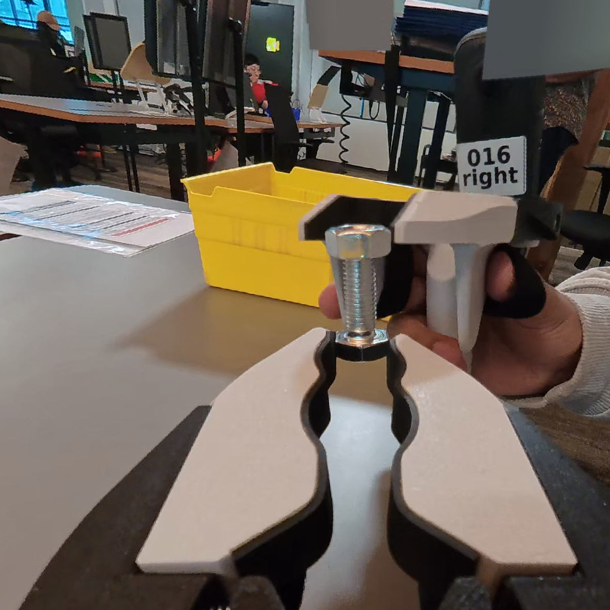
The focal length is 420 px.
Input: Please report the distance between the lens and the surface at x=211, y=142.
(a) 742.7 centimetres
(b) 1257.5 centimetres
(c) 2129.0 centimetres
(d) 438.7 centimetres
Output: (d) 438.7 centimetres
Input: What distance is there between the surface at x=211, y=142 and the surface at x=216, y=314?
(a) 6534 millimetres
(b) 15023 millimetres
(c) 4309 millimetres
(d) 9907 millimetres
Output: (c) 4309 millimetres
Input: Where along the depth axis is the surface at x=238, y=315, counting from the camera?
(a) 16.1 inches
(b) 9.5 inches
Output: (a) 16.1 inches
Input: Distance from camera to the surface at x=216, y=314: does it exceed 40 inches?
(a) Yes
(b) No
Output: (b) No
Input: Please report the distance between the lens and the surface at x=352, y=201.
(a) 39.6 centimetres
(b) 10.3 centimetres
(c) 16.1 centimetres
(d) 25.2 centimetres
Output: (c) 16.1 centimetres
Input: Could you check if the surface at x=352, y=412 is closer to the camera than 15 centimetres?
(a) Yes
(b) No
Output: (b) No
